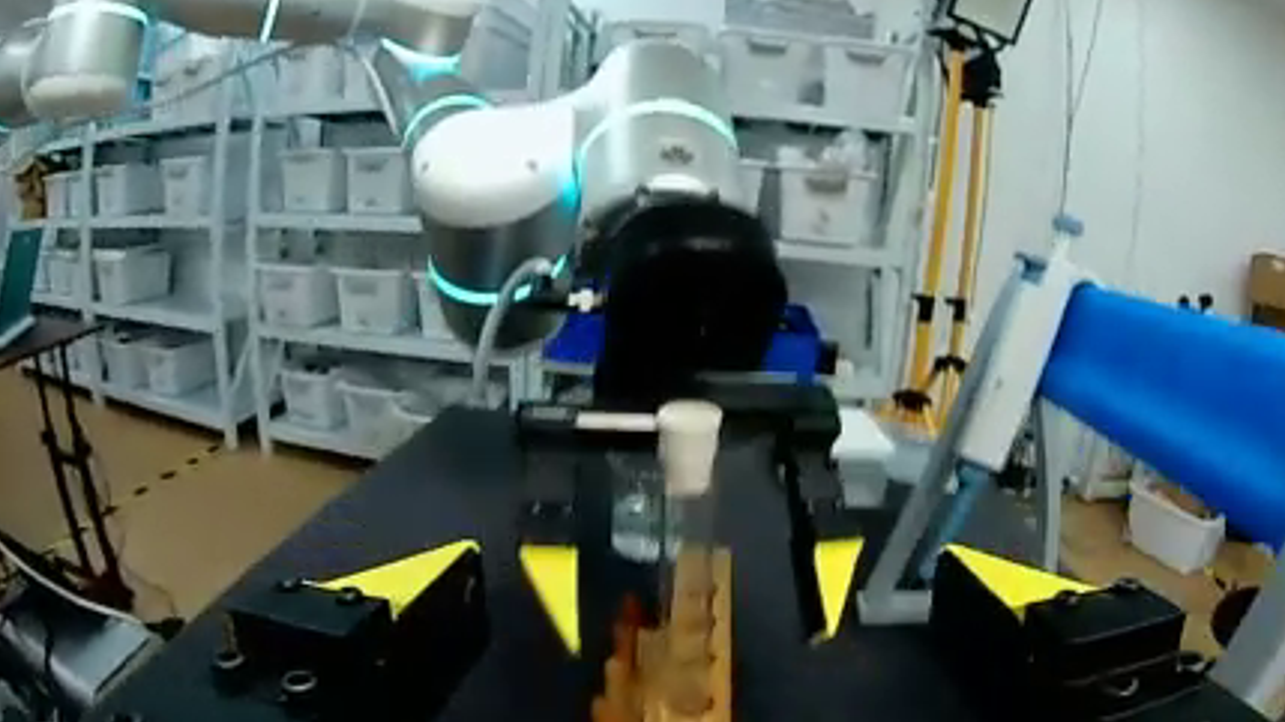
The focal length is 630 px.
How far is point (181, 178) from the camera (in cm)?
182.8
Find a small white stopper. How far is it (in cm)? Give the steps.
Pixel: (690, 423)
Edges: (688, 402), (688, 495)
Size in the image = 495 - 402 = 93 px
Real size ~ 3.1 cm
Distance = focal length * real size / size in the image = 630 * 3.1 / 93 = 21.0 cm
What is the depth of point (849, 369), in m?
2.04
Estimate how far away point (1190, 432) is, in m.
0.19
